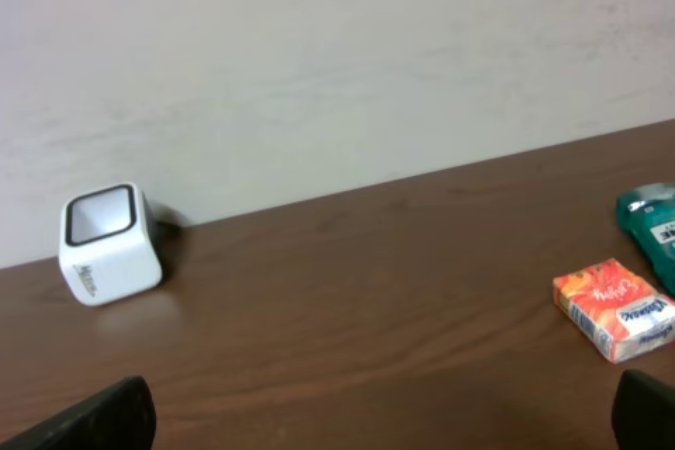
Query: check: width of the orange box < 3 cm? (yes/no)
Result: No.
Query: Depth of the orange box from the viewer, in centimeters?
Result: 29.7
